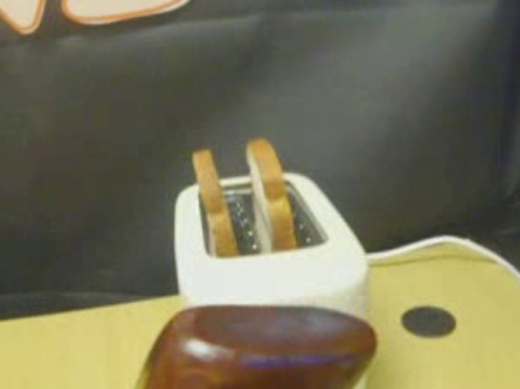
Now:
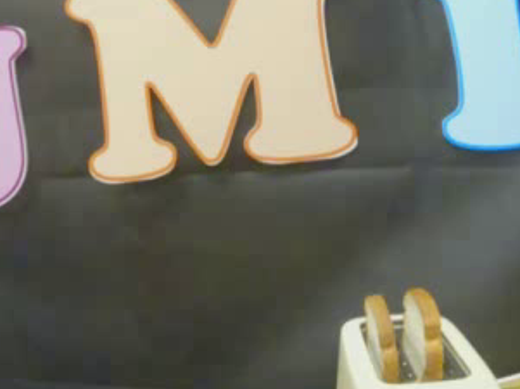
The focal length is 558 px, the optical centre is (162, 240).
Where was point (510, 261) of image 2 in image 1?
[389, 114]
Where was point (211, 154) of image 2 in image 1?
[25, 22]
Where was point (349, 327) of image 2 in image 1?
[186, 196]
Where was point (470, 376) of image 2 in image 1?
[328, 242]
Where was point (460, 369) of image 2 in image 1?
[315, 234]
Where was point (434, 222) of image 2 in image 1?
[294, 75]
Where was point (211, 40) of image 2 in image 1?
out of view
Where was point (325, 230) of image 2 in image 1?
[165, 96]
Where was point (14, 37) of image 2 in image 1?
out of view
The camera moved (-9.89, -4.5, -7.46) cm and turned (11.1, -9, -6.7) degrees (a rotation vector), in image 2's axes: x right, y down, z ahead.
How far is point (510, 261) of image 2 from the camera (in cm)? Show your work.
Match in image 1: (389, 114)
Lens distortion: too large to triangulate
Estimated depth ≈ 66.5 cm
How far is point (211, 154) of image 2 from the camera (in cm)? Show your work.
Match in image 1: (25, 22)
Lens distortion: too large to triangulate
Estimated depth ≈ 72.0 cm
